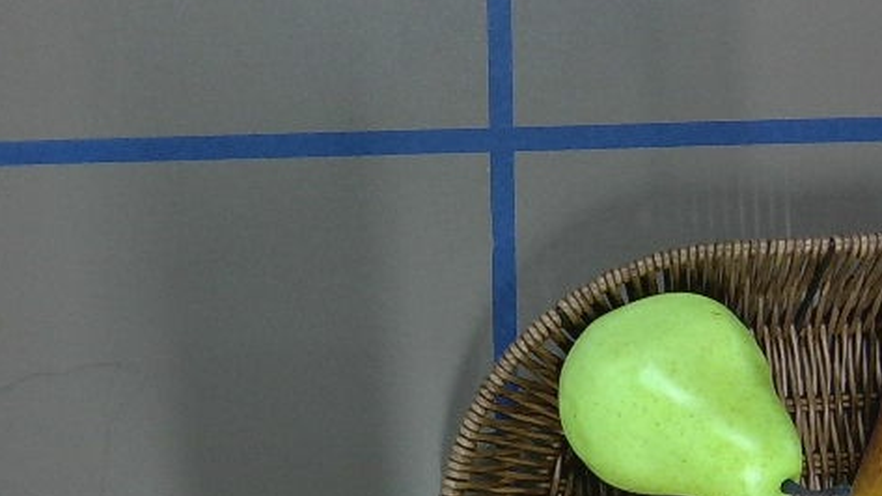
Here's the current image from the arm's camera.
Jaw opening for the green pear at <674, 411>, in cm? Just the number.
8.0
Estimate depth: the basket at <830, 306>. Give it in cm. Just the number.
33.6
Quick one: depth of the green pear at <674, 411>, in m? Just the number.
0.292
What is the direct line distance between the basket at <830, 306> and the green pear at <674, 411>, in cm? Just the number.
9.0
